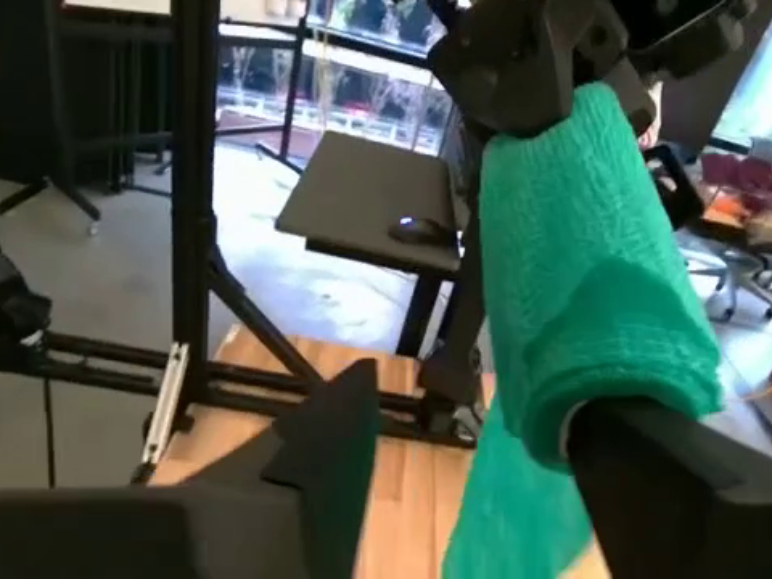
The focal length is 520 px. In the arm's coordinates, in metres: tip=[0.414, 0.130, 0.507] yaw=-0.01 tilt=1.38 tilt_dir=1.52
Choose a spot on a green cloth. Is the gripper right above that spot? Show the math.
Green cloth: pixel (597, 316)
Going straight down, the gripper lands at: (472, 378)
Offset right in the image ≈ 0.015 m
Offset up in the image ≈ -0.009 m, after correcting for the viewing angle (in raw pixels, the point is above the landing spot)
Image right, in the arm's axes = (cos(yaw), sin(yaw)) = (cos(-0.01), sin(-0.01)) = (1.000, -0.010)
Image up, in the arm's axes = (-sin(yaw), cos(yaw)) = (0.010, 1.000)
Move = offset right * image right + offset up * image up = 0.015 * (1.000, -0.010) + (-0.009) * (0.010, 1.000) = (0.015, -0.009) m
Target = tip + move = (0.414, 0.130) + (0.015, -0.009) = (0.429, 0.121) m
Distance to move = sqrt(0.015^2 + (-0.009)^2) = 0.017 m
Lined up (within 0.02 m)? 0.017 < 0.02, so yes
